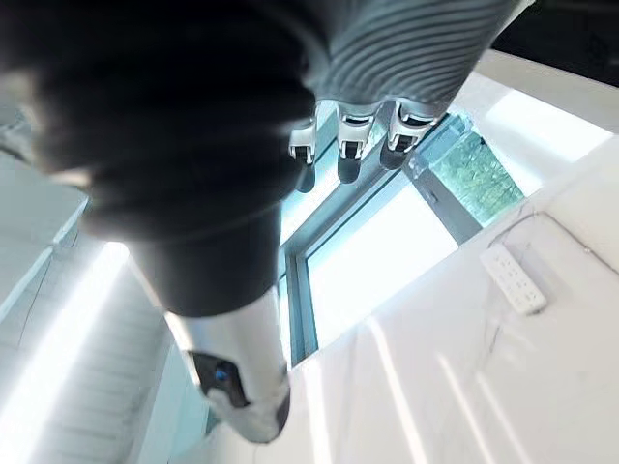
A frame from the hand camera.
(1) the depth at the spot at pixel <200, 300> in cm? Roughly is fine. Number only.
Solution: 6
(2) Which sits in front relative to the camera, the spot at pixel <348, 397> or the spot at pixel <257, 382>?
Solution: spot at pixel <257, 382>
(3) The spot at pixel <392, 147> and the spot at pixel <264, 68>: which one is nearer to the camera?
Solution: spot at pixel <264, 68>
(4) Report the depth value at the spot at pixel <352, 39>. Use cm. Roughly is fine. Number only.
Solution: 7
